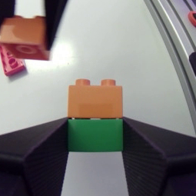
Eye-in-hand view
[request] What would the orange brick at pixel 96,98 measure tip to tip?
(A) 3 cm
(B) 8 cm
(C) 5 cm
[reply] A
[request] What's the distance to the green brick at pixel 95,135 from the camera position?
(A) 15 cm
(B) 10 cm
[reply] B
[request] Looking at the orange brick at pixel 96,98, how wide is it? A rough figure will do.
[reply] 2 cm.
